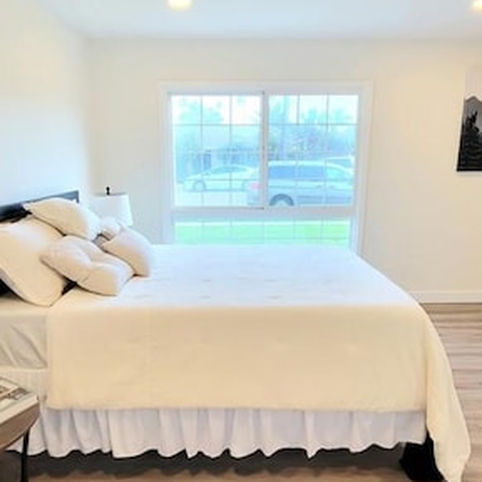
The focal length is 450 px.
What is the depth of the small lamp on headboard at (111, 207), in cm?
340.6
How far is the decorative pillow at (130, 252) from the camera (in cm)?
243.4
